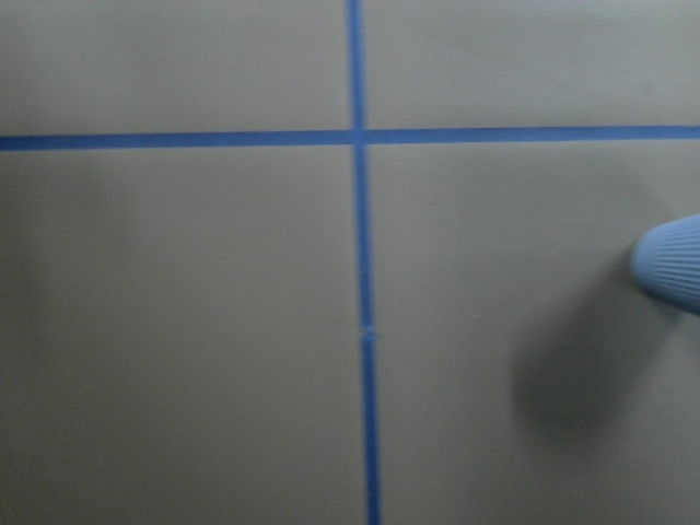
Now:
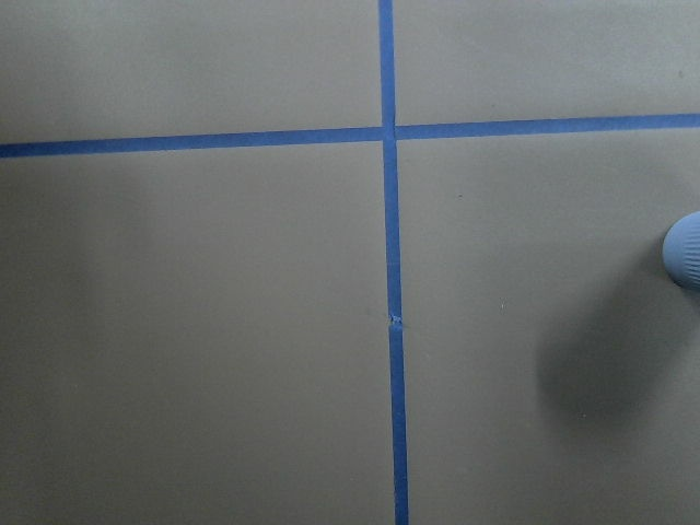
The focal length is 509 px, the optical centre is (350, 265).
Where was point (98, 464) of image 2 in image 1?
[110, 447]
